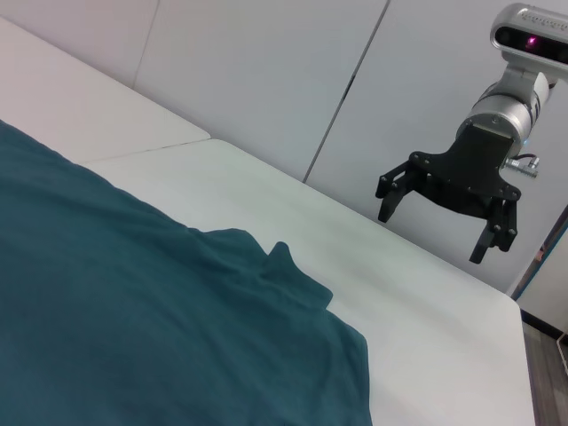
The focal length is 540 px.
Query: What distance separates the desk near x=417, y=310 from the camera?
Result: roughly 26.3 inches
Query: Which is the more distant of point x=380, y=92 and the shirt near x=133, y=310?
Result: point x=380, y=92
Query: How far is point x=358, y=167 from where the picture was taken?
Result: roughly 35.3 inches
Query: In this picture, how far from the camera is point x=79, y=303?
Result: roughly 16.7 inches
